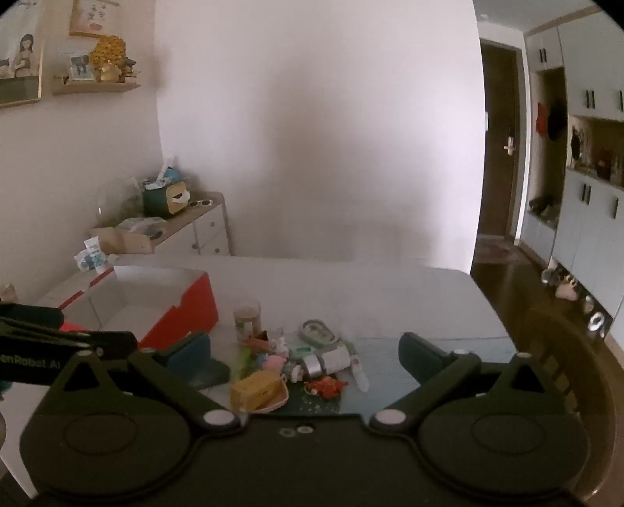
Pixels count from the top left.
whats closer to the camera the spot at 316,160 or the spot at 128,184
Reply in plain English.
The spot at 128,184, I think.

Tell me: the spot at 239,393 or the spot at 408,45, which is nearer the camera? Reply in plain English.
I'd say the spot at 239,393.

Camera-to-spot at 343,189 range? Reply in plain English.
Maybe 128.6 cm.

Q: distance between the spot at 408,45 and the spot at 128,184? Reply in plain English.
133.8 cm

